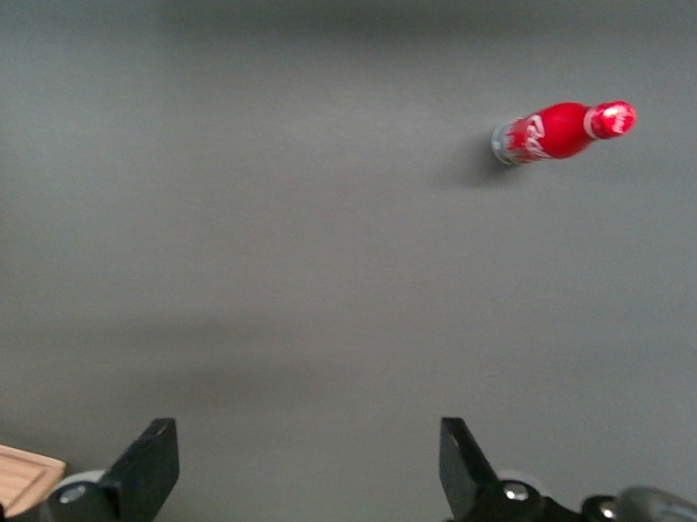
<question>teleop check: sideways distance from claw to the bottle? No need to be exact.</question>
<answer>21 cm right</answer>
<question>How far does the TCP still need to travel forward to reach the level of the bottle? No need to be exact.</question>
<answer>26 cm</answer>
<question>Self-check: in my camera frame, up or down to aim at the bottle?</question>
<answer>up</answer>
